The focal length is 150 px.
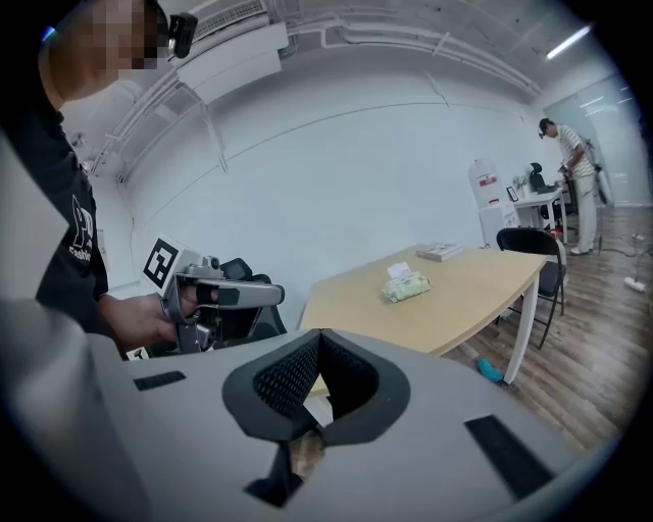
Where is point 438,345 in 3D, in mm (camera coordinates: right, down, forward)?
(272, 214, 289)

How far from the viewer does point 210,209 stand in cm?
129.4

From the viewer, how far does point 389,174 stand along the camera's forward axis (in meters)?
1.24

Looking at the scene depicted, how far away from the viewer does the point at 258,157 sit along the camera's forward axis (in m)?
1.24

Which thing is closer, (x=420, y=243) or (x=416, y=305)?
(x=416, y=305)

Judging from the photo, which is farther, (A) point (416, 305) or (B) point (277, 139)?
(B) point (277, 139)

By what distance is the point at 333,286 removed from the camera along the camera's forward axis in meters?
1.04

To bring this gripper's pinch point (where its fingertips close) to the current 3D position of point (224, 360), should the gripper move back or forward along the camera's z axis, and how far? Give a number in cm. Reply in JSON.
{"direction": "back", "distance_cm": 5.0}

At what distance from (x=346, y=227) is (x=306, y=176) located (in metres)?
0.57

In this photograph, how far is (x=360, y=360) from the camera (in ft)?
0.22

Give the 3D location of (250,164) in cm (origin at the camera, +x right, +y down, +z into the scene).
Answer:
(-69.4, -86.1, 124.7)

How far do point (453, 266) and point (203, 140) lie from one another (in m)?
2.46

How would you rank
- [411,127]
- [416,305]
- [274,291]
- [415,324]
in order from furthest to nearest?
[411,127]
[416,305]
[415,324]
[274,291]

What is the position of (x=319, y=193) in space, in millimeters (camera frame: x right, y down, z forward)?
(-38, -539, 1267)

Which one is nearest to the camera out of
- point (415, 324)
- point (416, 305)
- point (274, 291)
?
point (274, 291)

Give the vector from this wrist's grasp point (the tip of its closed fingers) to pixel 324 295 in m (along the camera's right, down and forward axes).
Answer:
(0.011, 0.192, 0.837)

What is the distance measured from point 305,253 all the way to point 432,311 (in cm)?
105.6

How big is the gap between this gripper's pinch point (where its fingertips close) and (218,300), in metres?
0.12

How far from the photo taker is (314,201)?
4.183ft

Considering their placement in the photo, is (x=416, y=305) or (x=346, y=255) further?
(x=346, y=255)

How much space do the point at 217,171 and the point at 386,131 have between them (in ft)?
5.61

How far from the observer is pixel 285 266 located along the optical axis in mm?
1337

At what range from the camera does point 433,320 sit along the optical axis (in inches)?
14.80

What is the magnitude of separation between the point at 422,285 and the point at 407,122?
1.69 metres

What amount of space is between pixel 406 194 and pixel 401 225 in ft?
0.99

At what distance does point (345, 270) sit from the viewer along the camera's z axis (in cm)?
132.9

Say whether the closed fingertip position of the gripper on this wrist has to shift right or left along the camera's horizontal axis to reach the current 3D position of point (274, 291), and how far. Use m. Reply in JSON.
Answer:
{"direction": "left", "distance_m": 0.054}
